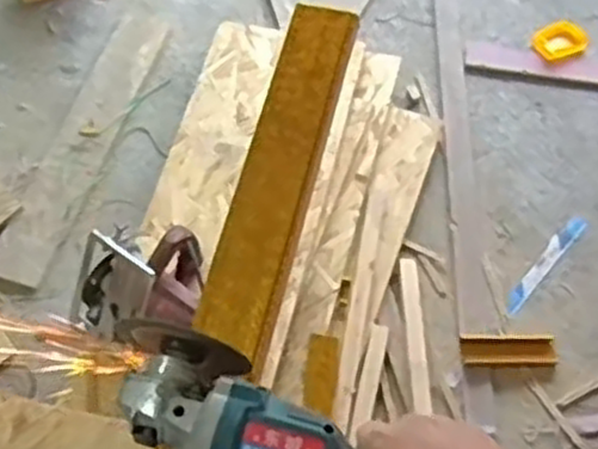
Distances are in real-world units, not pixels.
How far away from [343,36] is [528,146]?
1015 mm

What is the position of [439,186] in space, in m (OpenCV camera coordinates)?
(0.267, -0.071, 1.571)

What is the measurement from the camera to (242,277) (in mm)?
594

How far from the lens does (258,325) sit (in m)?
0.577

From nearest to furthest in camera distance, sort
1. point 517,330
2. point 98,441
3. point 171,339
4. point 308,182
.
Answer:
point 171,339
point 98,441
point 308,182
point 517,330

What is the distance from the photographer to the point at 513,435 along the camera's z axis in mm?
1337

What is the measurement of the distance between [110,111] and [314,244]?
0.515m

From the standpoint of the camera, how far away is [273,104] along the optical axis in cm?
66.4

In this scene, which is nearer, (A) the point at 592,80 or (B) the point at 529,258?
(B) the point at 529,258

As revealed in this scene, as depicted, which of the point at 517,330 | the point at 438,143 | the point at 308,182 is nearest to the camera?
the point at 308,182

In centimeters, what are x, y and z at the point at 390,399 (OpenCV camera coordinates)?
(15.3, 29.2, 138.2)

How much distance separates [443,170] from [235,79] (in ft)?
1.446

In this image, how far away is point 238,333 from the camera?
57.3 centimetres

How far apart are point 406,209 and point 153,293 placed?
0.502 metres

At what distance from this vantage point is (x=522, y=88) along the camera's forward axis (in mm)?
1663

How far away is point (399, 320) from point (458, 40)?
643 millimetres

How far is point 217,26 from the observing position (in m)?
1.752

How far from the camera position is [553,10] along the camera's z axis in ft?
5.815

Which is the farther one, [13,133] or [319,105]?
[13,133]

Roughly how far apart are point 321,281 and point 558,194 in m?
0.489

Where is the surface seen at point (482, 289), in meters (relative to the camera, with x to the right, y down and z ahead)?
(0.329, 0.116, 1.480)

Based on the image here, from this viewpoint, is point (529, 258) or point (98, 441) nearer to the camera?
point (98, 441)

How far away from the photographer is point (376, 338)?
55.72 inches
